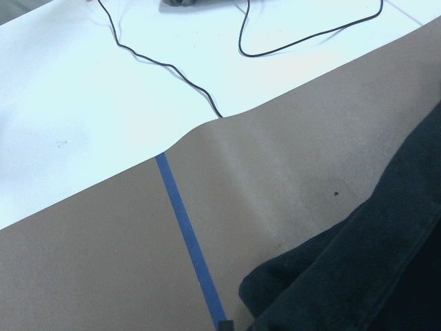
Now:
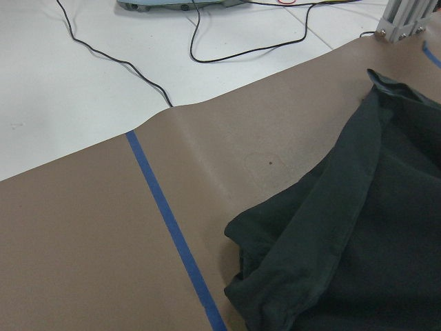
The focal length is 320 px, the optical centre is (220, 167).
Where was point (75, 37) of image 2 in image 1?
[119, 42]
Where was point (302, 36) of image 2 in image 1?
[377, 11]
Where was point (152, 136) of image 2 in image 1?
[185, 159]
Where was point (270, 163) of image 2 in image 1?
[335, 193]
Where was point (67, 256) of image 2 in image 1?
[85, 314]
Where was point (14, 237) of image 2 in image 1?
[34, 286]
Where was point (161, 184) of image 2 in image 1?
[194, 223]
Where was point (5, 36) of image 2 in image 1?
[55, 48]
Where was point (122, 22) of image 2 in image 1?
[166, 20]
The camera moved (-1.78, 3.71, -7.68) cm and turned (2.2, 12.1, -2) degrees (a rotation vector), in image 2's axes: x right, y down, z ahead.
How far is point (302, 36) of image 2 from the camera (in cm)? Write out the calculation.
Same point in image 1: (377, 11)
Lens distortion: small
With the camera's turn undone = (377, 11) rotated by (-2.2, -12.1, 2) degrees = (303, 41)
Parallax in y = 41 - 36 = 5 px, too small to triangulate
Depth by eye: about 63.0 cm
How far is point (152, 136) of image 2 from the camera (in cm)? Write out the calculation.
Same point in image 1: (185, 159)
Lens distortion: small
With the camera's turn undone = (185, 159) rotated by (-2.2, -12.1, 2) degrees = (114, 169)
Parallax in x = 114 - 152 = -38 px
Pixels from centre = 114 - 220 = -106 px
Depth = (focal length * move right - pixels from centre * move ahead) / parallax = (320 * (-1.78) - (-106) * (-7.68)) / (-38) = (-569.6 - 814.08) / (-38) = -1383.68 / (-38) = 36.4 cm
